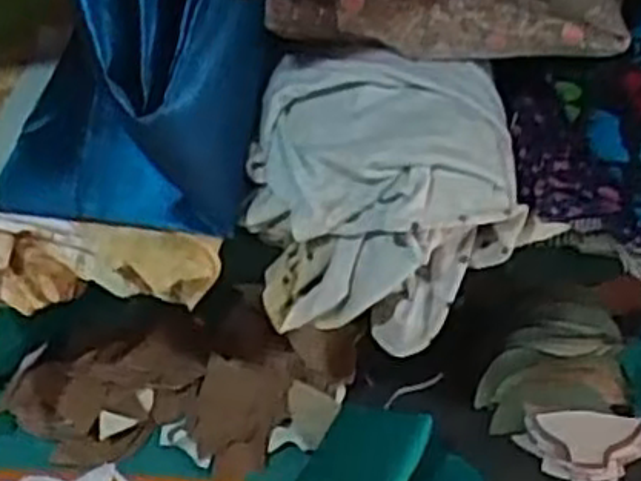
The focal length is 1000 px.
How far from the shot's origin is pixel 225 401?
3.051 ft

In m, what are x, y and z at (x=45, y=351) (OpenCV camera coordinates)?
(-0.267, 0.108, 0.967)

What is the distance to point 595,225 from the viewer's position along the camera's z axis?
711mm

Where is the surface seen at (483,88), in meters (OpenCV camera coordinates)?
(0.116, -0.107, 0.724)

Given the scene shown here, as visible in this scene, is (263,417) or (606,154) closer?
(606,154)

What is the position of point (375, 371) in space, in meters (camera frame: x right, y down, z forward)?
(0.051, 0.122, 0.923)

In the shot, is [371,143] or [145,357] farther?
[145,357]

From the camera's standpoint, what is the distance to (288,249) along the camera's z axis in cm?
72.6

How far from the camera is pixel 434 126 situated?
0.685 meters

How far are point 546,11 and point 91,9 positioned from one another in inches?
11.97

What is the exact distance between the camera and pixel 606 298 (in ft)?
3.219

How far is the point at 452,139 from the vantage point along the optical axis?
0.680 meters

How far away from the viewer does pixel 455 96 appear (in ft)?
2.325

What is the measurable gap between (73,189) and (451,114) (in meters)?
0.275

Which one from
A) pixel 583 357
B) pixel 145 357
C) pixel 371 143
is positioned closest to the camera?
pixel 371 143

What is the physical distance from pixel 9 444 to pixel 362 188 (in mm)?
462

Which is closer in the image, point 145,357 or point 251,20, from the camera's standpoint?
point 251,20

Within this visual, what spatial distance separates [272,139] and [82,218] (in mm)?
149

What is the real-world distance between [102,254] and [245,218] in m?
0.108

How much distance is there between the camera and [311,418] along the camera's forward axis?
2.966ft

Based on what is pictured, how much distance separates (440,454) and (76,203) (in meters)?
0.383

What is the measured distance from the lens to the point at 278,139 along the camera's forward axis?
0.718 meters

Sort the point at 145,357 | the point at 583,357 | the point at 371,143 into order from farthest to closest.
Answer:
the point at 145,357 > the point at 583,357 > the point at 371,143
